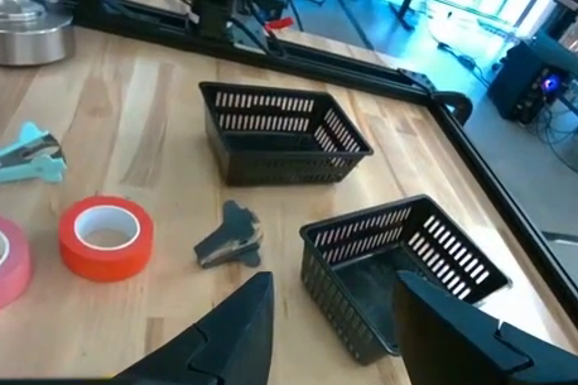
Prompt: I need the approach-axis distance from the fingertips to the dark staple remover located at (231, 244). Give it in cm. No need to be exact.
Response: About 19 cm along the axis.

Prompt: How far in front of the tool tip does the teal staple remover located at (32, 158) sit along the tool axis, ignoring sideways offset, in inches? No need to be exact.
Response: 9 in.

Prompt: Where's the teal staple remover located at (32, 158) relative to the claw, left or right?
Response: For the teal staple remover located at (32, 158), it's left.

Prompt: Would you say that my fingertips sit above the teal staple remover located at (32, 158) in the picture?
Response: No.

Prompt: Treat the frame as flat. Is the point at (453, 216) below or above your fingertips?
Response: The point at (453, 216) appears above the fingertips in the frame.

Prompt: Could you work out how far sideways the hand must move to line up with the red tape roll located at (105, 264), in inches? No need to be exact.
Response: About 6 in to the left.

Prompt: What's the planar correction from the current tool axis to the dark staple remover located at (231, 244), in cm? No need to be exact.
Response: Aligning the claw with the dark staple remover located at (231, 244) in the gripper's frame takes 6 cm to the left and 7 cm down.

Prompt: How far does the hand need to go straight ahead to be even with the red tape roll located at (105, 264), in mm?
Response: 148 mm forward.

